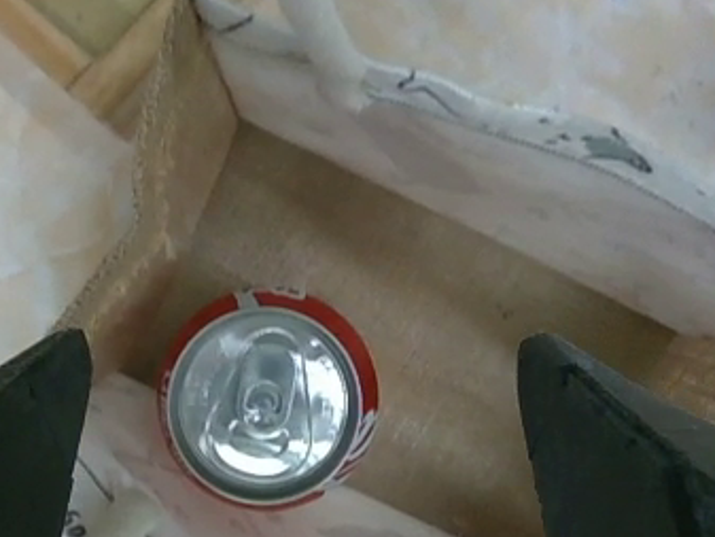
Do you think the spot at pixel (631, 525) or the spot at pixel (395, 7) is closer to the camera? The spot at pixel (631, 525).
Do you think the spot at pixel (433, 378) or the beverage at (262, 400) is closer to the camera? The beverage at (262, 400).
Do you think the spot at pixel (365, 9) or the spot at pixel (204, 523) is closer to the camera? The spot at pixel (204, 523).
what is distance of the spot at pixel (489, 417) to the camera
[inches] 14 inches.
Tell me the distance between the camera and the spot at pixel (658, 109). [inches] 14 inches.
